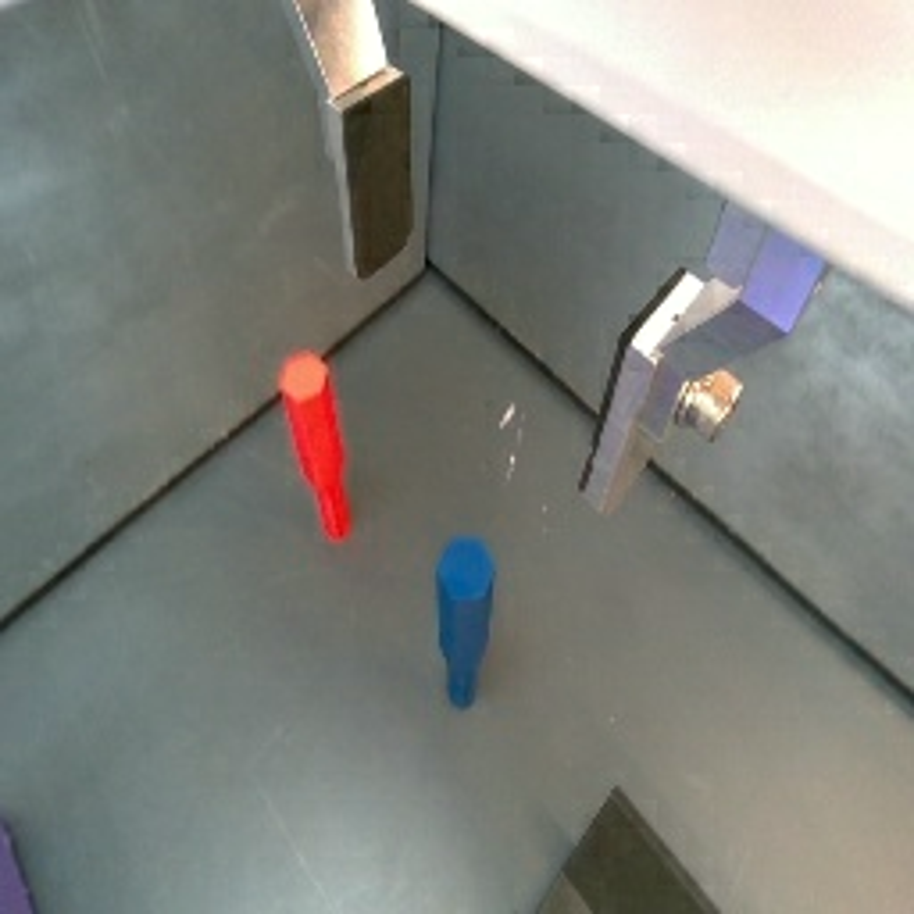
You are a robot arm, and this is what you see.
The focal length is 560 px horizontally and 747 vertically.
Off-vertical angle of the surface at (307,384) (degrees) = 87°
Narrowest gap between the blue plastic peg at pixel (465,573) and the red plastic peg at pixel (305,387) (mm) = 83 mm
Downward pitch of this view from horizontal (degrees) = 53°
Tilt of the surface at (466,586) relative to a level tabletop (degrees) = 3°
